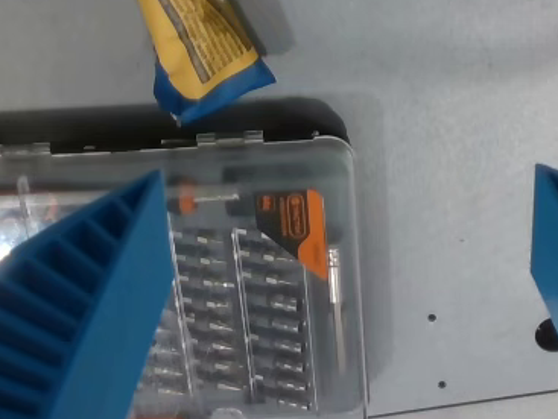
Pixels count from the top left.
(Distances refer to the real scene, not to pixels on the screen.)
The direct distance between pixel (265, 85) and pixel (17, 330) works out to 0.232 m.
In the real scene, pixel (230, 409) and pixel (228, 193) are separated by 0.100 m, point to point.
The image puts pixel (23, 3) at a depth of 0.343 m.
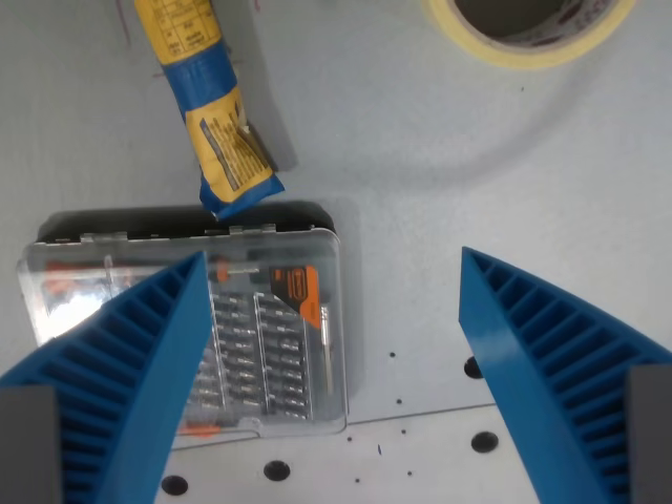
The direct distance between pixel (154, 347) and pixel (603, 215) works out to 0.304 m.
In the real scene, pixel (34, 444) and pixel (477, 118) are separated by 0.289 m, point to point.
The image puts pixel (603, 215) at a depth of 0.357 m.
